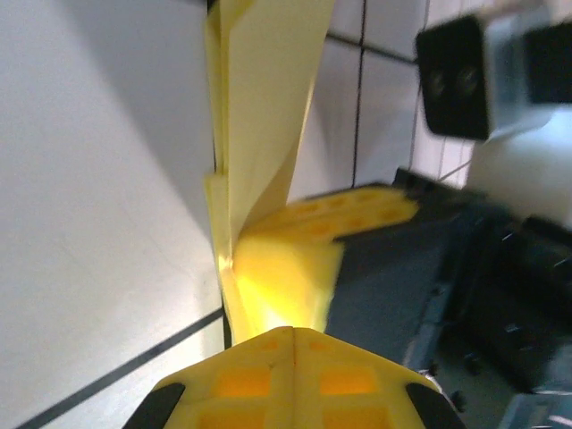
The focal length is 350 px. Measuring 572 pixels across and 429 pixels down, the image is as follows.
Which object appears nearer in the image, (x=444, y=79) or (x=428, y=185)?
(x=444, y=79)

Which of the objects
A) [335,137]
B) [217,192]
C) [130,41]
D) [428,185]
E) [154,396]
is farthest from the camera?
[335,137]

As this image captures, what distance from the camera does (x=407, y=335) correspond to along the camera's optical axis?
0.114 m

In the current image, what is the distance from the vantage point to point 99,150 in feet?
0.271

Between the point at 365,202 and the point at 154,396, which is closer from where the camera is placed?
the point at 154,396

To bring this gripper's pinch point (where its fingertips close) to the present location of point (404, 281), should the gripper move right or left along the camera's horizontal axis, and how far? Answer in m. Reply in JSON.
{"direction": "right", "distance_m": 0.035}

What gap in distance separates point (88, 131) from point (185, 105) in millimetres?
28

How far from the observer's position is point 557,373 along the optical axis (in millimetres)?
96

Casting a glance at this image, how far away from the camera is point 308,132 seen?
0.152m

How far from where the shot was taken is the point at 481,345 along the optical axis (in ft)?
0.371

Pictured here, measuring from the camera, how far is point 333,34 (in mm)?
153

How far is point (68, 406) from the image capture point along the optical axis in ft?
0.287

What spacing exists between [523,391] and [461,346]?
0.022m

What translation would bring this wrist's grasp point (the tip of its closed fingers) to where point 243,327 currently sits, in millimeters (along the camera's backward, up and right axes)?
(-33, -6, -16)

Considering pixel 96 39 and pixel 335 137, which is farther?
pixel 335 137

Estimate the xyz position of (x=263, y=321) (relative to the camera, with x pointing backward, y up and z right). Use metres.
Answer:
(-0.121, -0.036, -0.007)

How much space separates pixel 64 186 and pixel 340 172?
13.1cm

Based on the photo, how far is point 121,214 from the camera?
0.090m

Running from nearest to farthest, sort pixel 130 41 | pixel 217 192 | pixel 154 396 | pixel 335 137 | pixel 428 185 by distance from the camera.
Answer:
pixel 154 396, pixel 130 41, pixel 217 192, pixel 428 185, pixel 335 137

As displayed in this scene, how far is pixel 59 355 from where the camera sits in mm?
83

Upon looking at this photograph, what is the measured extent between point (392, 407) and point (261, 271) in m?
0.065

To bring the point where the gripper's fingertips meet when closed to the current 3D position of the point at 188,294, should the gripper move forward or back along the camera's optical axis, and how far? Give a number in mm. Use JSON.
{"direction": "forward", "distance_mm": 19}

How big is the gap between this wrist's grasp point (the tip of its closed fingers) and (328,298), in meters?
0.019

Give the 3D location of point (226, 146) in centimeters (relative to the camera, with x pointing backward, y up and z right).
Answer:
(-11.2, 2.2, -1.8)

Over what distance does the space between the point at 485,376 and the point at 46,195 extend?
0.425ft

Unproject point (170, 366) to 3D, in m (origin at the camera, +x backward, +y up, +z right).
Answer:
(-0.112, -0.048, -0.037)

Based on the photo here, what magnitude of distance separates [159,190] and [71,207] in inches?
0.91
